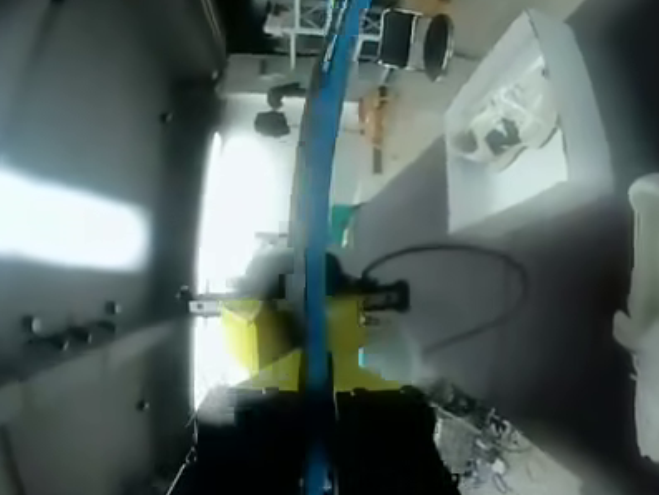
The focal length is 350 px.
(1) How much distance lies between the spot at x=424, y=160 and the spot at x=259, y=151, point to point in m? Digits only.
Solution: 3.98
(2) How much more distant from the viewpoint is the spot at x=58, y=17 than the spot at x=424, y=324 in m? Digits only.
Solution: 0.57
(3) Tell me the distance from the viewpoint to the spot at x=259, y=151. Give it in m. Digits only.
Solution: 4.78
(4) How far is the spot at x=568, y=163 from me, looking through this camera in m? Digits only.
Solution: 0.34
(5) Depth of the spot at x=424, y=160 from the viewer in m? Digits only.
Solution: 1.17
(6) How far off is the spot at x=110, y=193 from whoever took this picture in m? Digits only.
Solution: 3.30
(7) What depth does the camera see the spot at x=190, y=238 at in m? Digits only.
Solution: 4.72
